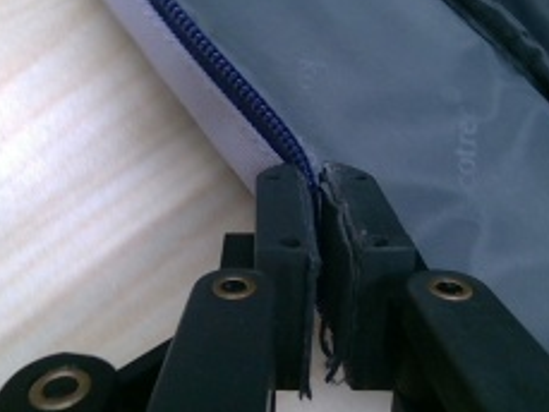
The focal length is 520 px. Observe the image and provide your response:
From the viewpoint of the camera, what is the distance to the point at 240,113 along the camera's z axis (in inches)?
4.51

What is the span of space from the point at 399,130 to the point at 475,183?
2.7cm

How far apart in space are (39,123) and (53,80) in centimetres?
1.4

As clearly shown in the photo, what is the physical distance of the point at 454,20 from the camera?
17.5 cm

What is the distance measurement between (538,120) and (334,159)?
0.075 metres

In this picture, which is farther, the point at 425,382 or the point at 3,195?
the point at 3,195

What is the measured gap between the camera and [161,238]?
136 millimetres

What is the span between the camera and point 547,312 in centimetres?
13.8

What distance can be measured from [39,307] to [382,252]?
88mm

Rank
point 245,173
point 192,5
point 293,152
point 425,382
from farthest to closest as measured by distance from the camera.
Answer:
point 192,5
point 245,173
point 293,152
point 425,382

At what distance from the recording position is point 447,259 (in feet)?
0.445

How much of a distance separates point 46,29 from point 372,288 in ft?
0.411

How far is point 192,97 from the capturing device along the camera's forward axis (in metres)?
0.127

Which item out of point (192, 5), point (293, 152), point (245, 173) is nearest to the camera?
point (293, 152)

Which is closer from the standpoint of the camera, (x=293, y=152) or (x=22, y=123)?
(x=293, y=152)

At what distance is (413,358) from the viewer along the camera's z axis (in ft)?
0.250

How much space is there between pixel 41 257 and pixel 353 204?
82 millimetres

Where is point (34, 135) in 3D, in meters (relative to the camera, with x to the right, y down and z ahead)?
(-0.065, -0.019, 0.139)

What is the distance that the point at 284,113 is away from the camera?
14.5 cm

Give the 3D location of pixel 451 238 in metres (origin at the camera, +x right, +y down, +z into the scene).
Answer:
(0.047, 0.008, 0.139)

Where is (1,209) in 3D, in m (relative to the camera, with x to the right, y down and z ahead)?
(-0.069, 0.001, 0.131)

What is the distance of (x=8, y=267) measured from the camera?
127mm
